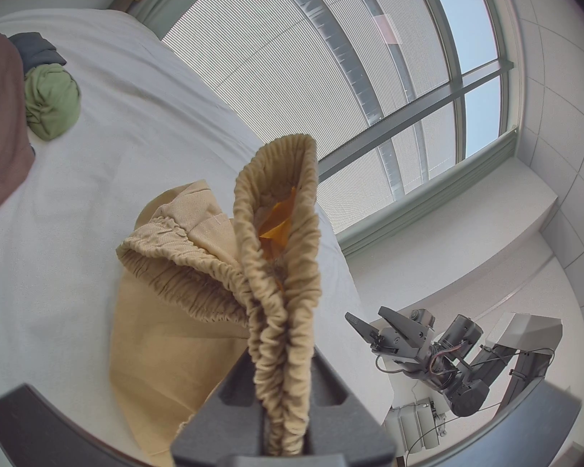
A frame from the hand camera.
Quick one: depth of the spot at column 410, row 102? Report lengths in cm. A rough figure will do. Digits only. 117
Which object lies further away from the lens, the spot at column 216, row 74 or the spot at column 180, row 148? spot at column 216, row 74
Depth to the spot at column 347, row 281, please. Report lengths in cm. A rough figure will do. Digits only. 102
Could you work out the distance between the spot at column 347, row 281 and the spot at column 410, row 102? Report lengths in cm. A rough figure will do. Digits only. 147
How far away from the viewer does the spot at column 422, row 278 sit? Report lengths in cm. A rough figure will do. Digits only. 164
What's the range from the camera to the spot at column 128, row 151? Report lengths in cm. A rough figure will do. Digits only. 21
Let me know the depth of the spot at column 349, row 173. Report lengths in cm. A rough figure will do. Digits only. 145
